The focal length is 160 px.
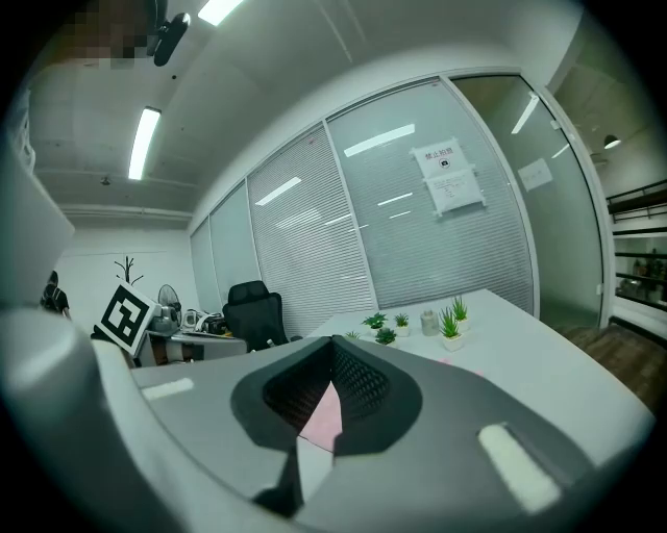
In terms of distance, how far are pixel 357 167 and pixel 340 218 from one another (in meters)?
0.41

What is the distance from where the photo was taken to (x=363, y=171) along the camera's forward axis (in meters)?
1.04

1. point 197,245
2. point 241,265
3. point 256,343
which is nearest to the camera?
point 256,343

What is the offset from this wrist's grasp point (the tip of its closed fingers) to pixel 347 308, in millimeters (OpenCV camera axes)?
(121, 311, 1042)

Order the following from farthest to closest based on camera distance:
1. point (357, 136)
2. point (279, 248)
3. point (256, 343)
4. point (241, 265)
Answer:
point (241, 265) → point (279, 248) → point (256, 343) → point (357, 136)

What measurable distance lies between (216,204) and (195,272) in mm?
1517

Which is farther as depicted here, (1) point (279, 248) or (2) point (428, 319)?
(1) point (279, 248)

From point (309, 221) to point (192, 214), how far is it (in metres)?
2.90

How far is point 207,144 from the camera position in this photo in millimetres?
1841

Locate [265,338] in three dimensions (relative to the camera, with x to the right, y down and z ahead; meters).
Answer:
(-0.570, 0.670, 1.200)

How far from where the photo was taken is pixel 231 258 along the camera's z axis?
1.81 meters

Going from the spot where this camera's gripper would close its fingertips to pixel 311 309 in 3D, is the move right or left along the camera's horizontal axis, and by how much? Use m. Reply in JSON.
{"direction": "left", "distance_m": 0.173}

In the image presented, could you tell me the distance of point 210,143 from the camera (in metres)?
1.85

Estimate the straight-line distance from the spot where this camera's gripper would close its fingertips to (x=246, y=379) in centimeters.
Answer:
6.2

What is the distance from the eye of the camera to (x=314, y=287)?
4.176 ft

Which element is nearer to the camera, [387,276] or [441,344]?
[441,344]

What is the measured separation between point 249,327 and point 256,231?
3.137 ft

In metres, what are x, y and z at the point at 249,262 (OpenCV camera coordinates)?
(-0.925, 0.029, 1.645)

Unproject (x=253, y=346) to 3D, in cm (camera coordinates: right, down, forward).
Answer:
(-65.8, 72.2, 114.6)

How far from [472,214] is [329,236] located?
98.0 centimetres

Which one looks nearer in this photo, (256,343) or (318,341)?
(318,341)

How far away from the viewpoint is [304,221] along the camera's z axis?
4.200 ft

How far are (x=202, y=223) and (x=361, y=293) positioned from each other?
2883 millimetres

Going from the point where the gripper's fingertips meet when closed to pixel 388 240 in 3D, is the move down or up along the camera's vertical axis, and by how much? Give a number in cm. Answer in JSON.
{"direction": "up", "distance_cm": 18.1}

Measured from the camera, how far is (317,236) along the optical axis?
1.23 metres

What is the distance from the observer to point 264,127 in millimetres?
1528

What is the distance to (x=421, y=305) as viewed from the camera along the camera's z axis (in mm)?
821
